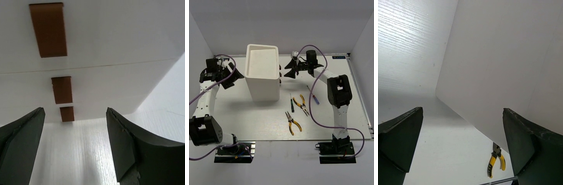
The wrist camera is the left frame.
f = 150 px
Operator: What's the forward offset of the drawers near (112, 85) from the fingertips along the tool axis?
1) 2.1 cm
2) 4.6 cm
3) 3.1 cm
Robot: 2
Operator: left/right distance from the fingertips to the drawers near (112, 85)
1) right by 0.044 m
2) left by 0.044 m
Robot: 1
